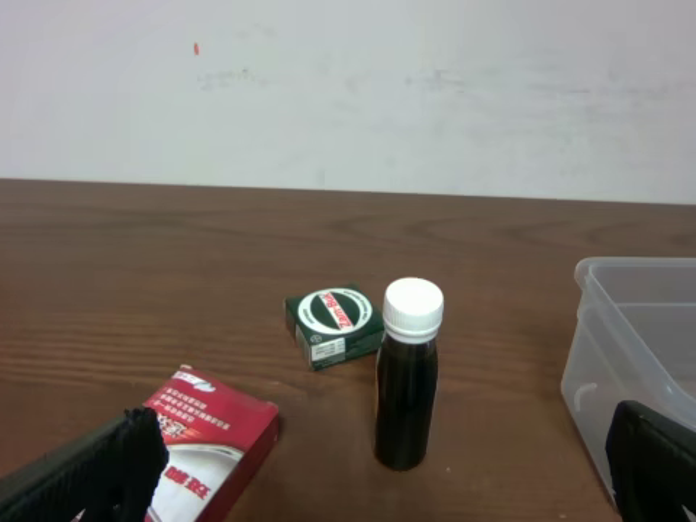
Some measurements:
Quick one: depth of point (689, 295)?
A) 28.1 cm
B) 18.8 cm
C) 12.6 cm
A
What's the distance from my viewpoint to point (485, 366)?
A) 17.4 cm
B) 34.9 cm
B
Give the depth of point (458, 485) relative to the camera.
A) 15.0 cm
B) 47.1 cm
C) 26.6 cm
C
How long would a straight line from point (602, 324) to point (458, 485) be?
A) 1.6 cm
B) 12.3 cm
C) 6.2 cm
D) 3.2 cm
B
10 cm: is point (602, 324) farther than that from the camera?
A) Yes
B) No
A
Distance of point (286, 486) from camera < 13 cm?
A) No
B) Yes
A
